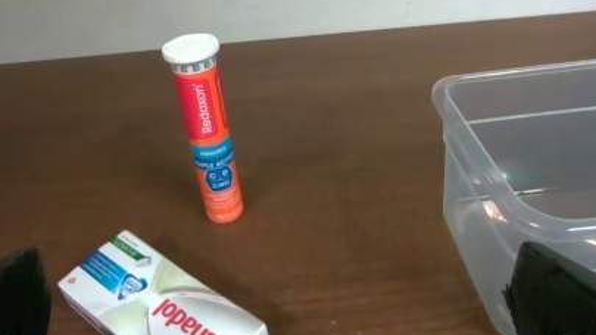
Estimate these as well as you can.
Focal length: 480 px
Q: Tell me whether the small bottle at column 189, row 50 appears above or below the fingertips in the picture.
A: above
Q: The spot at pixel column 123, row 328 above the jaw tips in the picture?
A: no
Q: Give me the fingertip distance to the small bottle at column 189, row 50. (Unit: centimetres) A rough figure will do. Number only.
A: 20
